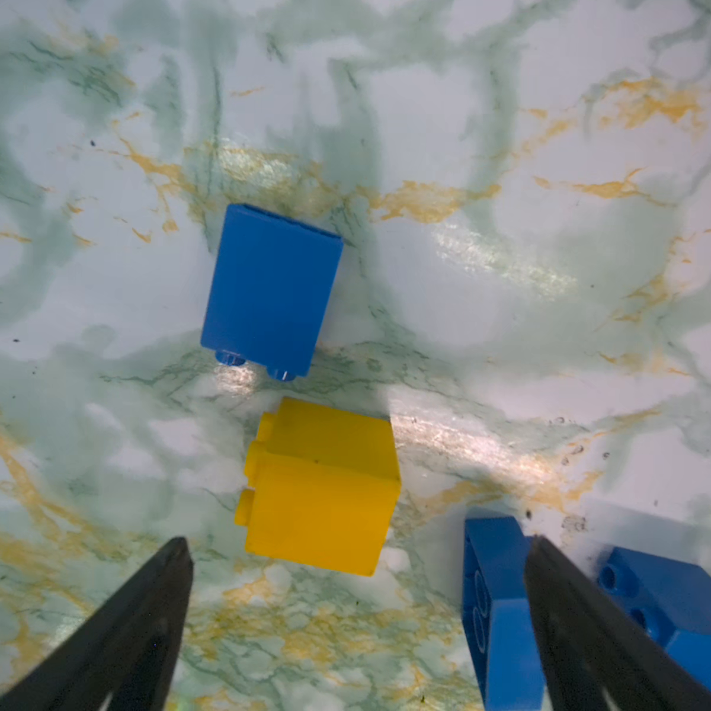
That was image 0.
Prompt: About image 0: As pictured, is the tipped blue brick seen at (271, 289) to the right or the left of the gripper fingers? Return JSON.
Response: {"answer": "left"}

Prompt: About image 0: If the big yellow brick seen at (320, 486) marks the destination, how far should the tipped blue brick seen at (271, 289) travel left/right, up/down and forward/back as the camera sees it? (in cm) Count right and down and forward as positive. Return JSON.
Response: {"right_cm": 1.4, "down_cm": 5.1, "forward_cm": 0.1}

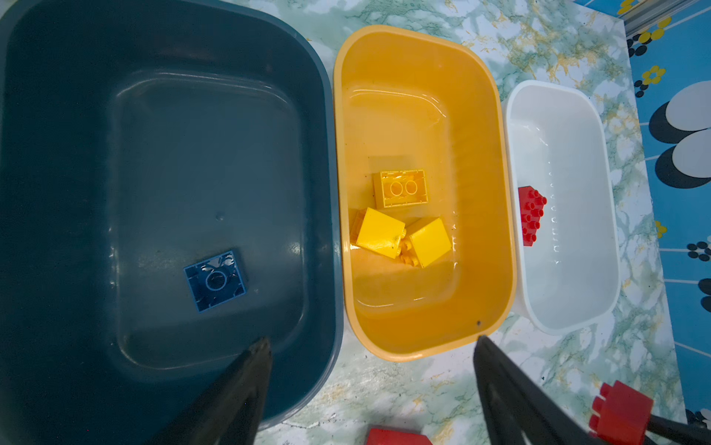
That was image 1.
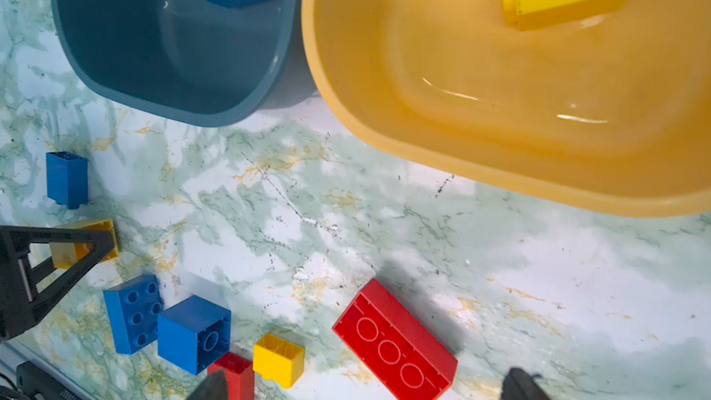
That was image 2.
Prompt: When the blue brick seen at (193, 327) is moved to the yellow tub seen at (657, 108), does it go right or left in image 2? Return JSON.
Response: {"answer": "right"}

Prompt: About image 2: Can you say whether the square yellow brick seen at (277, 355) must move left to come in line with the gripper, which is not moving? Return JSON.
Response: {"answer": false}

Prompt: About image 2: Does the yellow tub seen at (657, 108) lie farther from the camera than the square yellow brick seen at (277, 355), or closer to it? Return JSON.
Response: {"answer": "closer"}

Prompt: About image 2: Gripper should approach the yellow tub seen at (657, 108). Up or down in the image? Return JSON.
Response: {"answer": "up"}

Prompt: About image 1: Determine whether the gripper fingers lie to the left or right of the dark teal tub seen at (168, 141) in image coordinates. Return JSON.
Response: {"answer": "right"}

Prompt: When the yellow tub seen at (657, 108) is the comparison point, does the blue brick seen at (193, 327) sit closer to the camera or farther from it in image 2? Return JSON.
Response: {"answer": "farther"}

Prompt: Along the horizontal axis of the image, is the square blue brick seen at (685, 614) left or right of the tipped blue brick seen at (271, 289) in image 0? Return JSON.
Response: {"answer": "right"}

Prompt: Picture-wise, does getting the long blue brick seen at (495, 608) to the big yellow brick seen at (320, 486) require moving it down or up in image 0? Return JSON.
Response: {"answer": "up"}

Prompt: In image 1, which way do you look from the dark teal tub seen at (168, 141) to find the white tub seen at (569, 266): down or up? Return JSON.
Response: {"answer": "down"}

